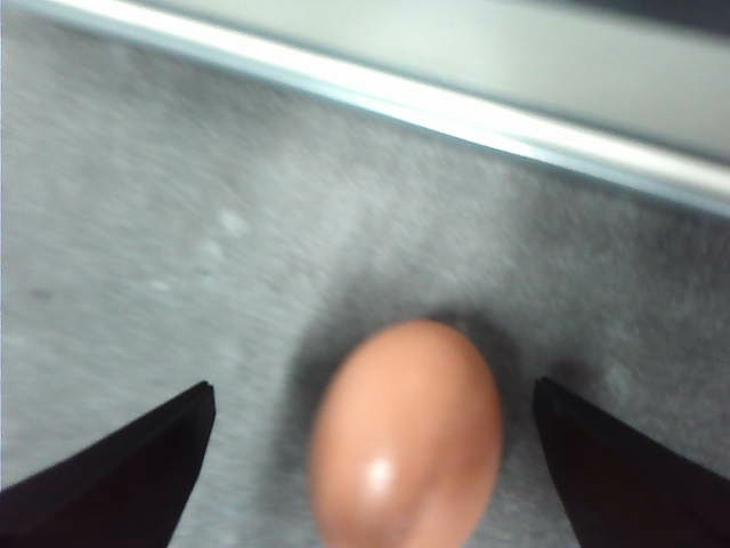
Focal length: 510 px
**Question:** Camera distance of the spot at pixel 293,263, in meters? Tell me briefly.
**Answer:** I'd estimate 0.16 m.

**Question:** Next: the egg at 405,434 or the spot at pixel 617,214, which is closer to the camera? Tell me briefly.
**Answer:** The egg at 405,434, it seems.

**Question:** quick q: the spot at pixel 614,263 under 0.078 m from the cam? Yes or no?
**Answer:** No.

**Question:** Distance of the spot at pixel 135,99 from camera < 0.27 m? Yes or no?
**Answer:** Yes.

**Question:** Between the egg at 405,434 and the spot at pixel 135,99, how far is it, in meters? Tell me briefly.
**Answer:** Somewhere around 0.16 m.

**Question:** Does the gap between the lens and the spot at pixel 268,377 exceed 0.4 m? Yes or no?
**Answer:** No.

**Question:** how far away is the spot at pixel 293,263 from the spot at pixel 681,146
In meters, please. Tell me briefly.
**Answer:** Close to 0.11 m.

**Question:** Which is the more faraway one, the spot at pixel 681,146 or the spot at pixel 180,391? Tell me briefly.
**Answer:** The spot at pixel 180,391, it's more distant.

